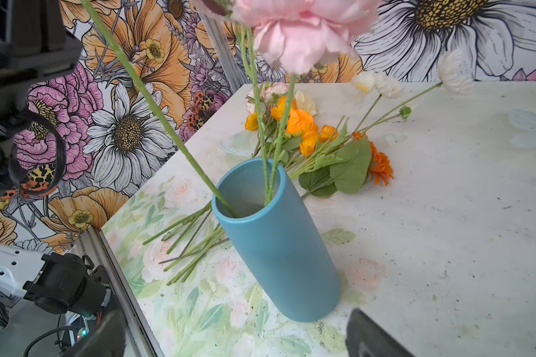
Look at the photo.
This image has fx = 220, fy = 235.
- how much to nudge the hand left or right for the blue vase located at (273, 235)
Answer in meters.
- right by 0.033 m
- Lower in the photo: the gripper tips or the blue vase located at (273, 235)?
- the gripper tips
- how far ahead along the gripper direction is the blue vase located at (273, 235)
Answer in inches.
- 3.4 in
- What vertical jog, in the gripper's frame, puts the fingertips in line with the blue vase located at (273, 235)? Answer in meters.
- down by 0.023 m
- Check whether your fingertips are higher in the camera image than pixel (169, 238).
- no
